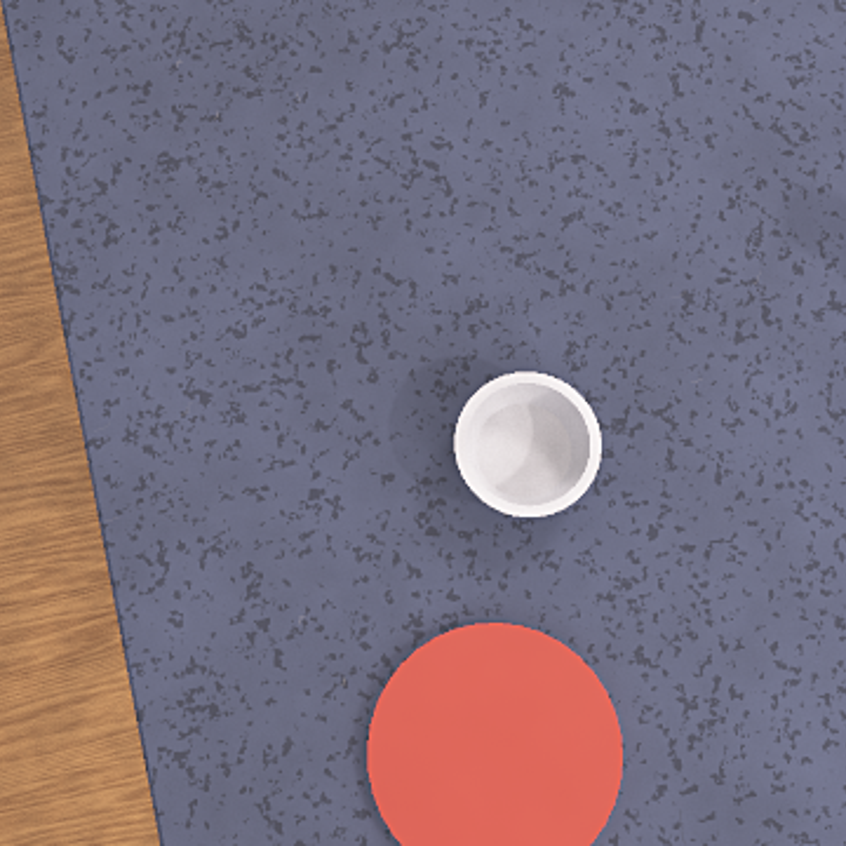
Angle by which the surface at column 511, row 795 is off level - 0°
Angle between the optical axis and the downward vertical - 11°
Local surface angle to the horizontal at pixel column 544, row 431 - 0°
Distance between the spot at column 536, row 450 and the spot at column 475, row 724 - 12 cm
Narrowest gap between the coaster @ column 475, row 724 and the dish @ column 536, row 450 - 4 cm
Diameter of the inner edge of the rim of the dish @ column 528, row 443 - 5 cm
